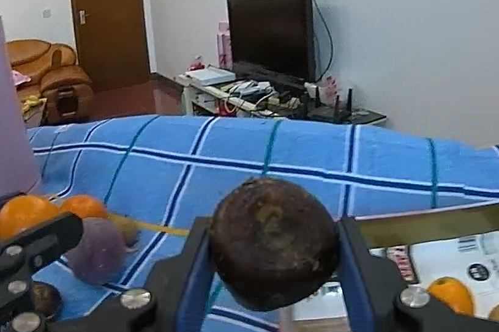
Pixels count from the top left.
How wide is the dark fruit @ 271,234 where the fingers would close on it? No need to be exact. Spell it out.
Thirty-seven millimetres.
